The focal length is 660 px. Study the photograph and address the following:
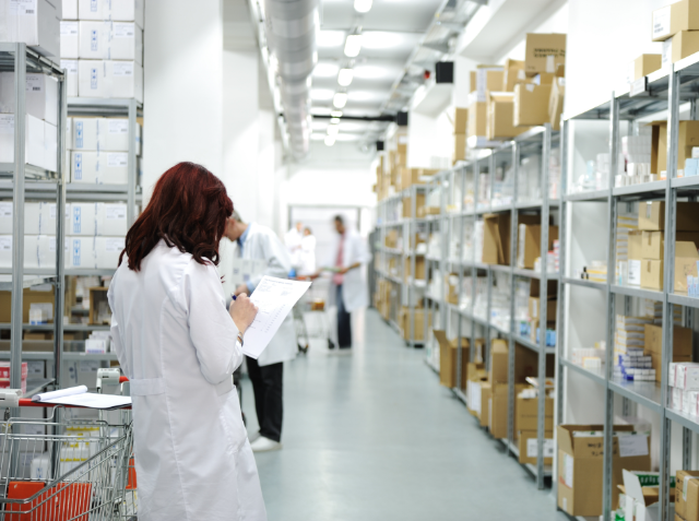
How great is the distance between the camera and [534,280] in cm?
453

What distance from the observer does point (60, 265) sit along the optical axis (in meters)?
2.96

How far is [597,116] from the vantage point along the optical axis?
11.7 ft

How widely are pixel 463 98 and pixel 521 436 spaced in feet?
15.5

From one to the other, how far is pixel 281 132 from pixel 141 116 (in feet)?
32.2

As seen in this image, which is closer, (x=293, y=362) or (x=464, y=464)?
(x=464, y=464)

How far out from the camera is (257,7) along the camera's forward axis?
20.5 ft

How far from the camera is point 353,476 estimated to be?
4.04 meters

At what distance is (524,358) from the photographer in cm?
469

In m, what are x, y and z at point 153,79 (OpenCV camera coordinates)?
(-1.27, -1.17, 4.23)

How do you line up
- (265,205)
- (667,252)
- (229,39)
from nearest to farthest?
(667,252), (229,39), (265,205)

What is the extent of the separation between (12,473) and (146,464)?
0.72m

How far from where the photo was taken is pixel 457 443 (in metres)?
4.75

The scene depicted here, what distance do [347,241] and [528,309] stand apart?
436 centimetres

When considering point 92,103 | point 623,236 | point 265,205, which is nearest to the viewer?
point 623,236

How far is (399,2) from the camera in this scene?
24.5 feet

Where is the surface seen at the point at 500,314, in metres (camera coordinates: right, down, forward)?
(1.16, 0.41, 5.01)

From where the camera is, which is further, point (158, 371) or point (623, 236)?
point (623, 236)

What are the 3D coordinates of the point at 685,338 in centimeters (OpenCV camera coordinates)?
(152, 35, 297)

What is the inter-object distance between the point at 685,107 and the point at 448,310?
4.93 m

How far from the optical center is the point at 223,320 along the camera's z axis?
6.05ft

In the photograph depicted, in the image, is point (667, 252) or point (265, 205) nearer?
point (667, 252)

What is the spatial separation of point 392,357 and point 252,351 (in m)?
6.25
